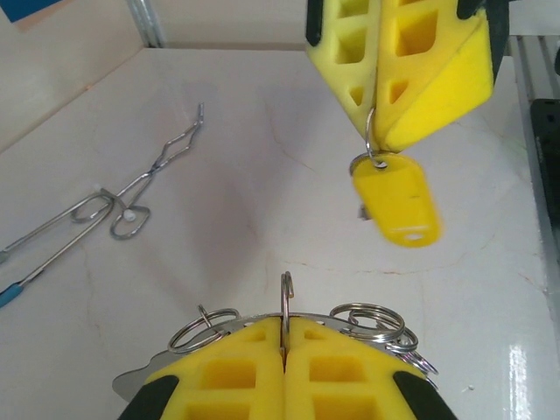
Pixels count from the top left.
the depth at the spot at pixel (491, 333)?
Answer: About 0.25 m.
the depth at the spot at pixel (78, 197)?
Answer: About 0.42 m.
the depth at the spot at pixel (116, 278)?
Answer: About 0.33 m.
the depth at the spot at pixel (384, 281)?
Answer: About 0.29 m.
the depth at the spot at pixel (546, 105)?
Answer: About 0.42 m.
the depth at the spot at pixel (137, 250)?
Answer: About 0.35 m.
